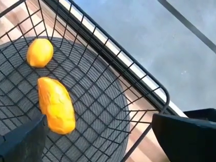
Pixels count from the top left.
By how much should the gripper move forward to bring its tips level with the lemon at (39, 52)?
Roughly 24.8 centimetres ahead of the tips.
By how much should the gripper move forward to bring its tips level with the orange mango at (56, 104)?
Roughly 17.8 centimetres ahead of the tips.
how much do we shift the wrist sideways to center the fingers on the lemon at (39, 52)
I'd say 10.4 centimetres left.
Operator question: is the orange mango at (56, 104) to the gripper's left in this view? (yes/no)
Yes.
